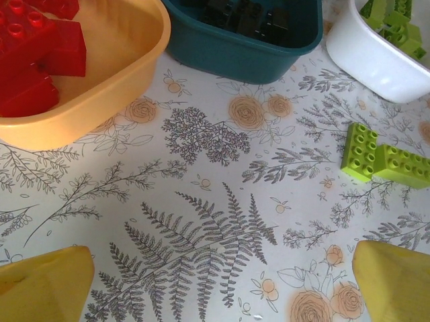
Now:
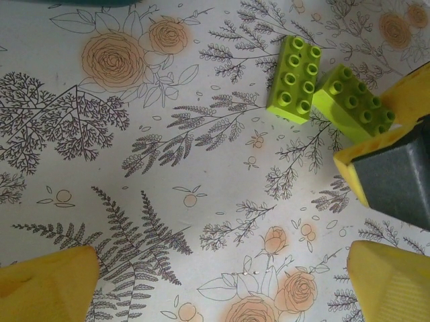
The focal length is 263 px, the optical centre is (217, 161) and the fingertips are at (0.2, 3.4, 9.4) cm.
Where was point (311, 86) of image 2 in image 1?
[372, 157]
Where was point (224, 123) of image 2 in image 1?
[307, 165]
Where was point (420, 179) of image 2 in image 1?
out of view
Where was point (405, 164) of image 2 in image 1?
out of view
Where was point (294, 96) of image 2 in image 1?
[362, 162]
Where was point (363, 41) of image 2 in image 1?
[406, 136]
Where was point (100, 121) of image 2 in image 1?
[233, 145]
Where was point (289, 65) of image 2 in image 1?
[357, 141]
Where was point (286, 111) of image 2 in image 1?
[356, 172]
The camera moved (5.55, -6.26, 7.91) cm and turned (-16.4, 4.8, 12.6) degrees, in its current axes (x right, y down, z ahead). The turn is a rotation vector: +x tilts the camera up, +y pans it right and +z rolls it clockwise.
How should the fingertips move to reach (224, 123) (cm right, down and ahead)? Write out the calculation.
Same point in image 1: (307, 165)
Lens distortion: small
Corrected for the turn = (307, 165) rotated by (16.4, -4.8, -12.6) degrees = (277, 71)
Disparity in x = 277 - 224 = 53 px
Pixels from centre = 277 - 217 = 60 px
Depth = (focal length * move right - pixels from centre * move ahead) / disparity = (263 * 5.55 - 60 * 7.91) / 53 = (1459.65 - 474.6) / 53 = 985.05 / 53 = 18.6 cm
Right of the camera = (x - centre x) * depth / focal length = (224 - 217) * 18.6 / 263 = 0.5 cm
Down from the camera = (y - centre y) * depth / focal length = (123 - 161) * 18.6 / 263 = -2.7 cm
From the fingertips = (right, down, depth) - fingertips = (0.5, -2.7, 18.6) - (0.2, 3.4, 9.4) = (0.3, -6.1, 9.2) cm
Between the fingers? no
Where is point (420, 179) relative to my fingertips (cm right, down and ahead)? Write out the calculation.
Same point in image 1: out of view, so can't triangulate
Depth by eye ~ 12.7 cm
Right of the camera ~ 10.0 cm
Down from the camera ~ 0.9 cm
From the fingertips = (right, down, depth) - fingertips = (10.0, 0.9, 12.7) - (0.2, 3.4, 9.4) = (9.8, -2.5, 3.3) cm
Between the fingers? no
